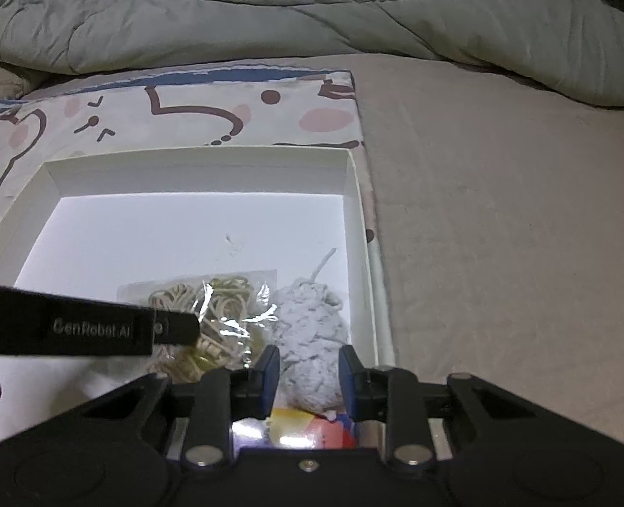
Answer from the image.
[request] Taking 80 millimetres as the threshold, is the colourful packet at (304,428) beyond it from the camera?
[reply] yep
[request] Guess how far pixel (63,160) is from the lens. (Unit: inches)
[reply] 11.3 inches
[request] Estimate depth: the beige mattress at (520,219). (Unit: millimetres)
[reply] 341 millimetres
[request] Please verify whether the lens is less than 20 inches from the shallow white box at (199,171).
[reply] yep
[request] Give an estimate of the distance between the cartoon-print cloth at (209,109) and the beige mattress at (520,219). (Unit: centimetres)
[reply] 39.4 centimetres
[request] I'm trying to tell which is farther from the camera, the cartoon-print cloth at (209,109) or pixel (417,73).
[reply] pixel (417,73)
